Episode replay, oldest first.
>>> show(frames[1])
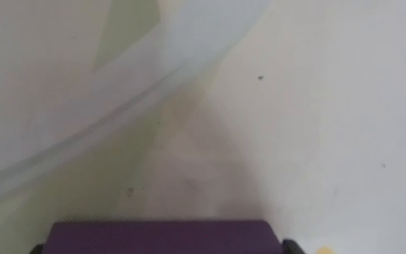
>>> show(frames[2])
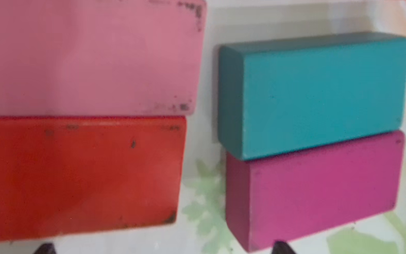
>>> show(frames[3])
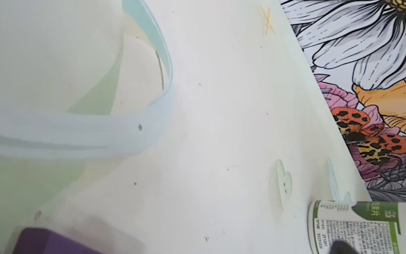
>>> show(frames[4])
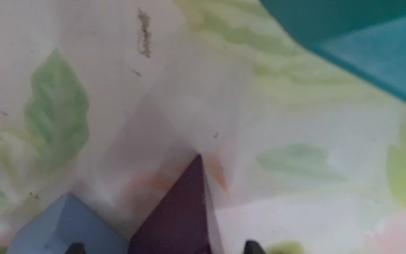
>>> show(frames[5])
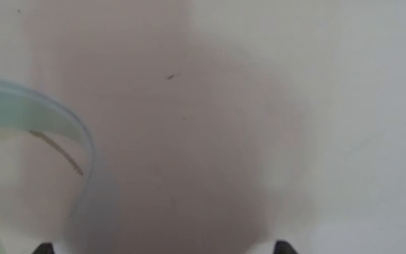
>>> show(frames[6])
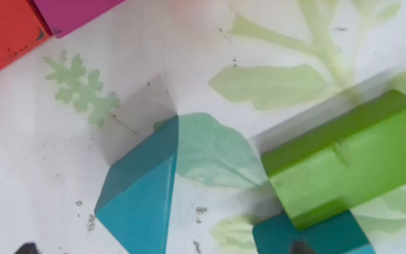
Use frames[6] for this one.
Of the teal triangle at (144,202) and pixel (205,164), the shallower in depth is the teal triangle at (144,202).
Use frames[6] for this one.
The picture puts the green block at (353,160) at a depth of fourteen centimetres.
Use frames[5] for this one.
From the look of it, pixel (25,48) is nine centimetres from the camera.
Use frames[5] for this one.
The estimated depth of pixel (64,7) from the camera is nine centimetres.
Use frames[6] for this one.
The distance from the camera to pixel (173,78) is fourteen centimetres.
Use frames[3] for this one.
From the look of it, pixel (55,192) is eleven centimetres from the camera.
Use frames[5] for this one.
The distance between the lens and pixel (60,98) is ten centimetres.
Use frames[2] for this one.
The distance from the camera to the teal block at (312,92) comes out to eleven centimetres.
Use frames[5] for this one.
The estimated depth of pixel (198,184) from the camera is eleven centimetres.
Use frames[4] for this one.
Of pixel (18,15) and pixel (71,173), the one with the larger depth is pixel (71,173).
